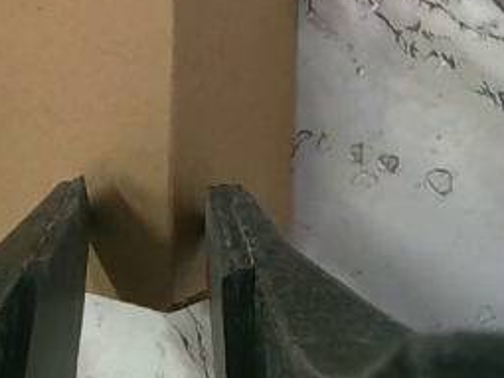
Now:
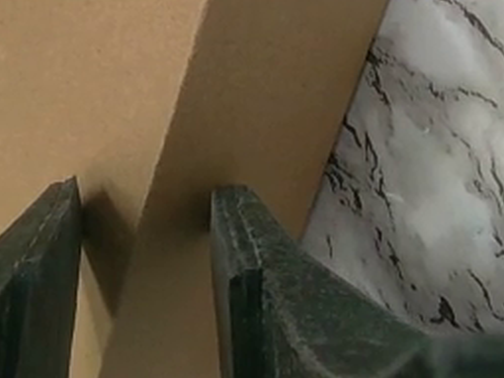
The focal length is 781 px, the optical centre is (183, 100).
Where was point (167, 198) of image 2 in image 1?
moved
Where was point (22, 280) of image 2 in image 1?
on the gripper
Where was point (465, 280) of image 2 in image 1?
out of view
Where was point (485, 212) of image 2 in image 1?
out of view
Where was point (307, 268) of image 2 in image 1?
on the gripper
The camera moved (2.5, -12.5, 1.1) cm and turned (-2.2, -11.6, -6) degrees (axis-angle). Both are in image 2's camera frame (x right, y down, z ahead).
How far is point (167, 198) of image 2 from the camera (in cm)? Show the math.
Same point in image 1: it moved, so can't triangulate
Estimated depth: about 13.9 cm
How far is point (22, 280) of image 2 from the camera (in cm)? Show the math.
Same point in image 1: it moves with the camera, so can't triangulate
Estimated depth: about 9.7 cm
